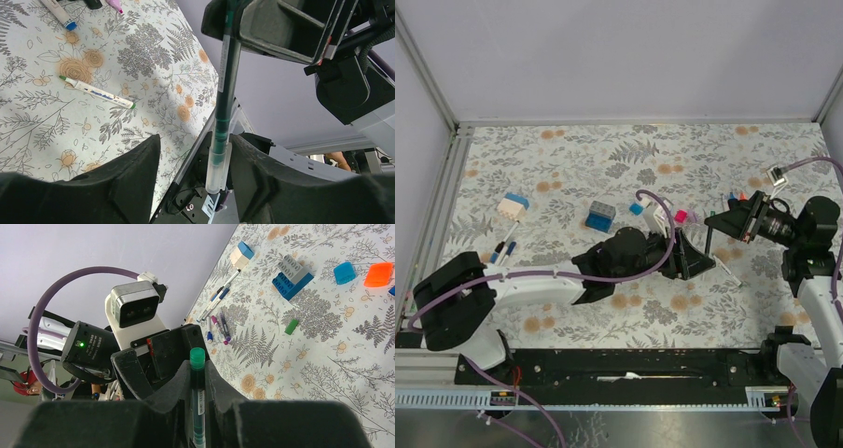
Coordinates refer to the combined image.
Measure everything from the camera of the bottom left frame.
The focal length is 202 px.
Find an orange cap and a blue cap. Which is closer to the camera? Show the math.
Orange cap: at (378, 273), depth ≈ 28.5 cm
Blue cap: at (210, 337), depth ≈ 62.1 cm
Compare the depths: 28.5 < 62.1
Closer: orange cap
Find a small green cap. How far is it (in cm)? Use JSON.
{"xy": [197, 356], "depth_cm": 13.0}
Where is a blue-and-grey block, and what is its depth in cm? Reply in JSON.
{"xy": [292, 277], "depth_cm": 38.3}
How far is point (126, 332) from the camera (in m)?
0.222
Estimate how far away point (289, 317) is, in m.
0.405
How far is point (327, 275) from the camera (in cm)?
36.5
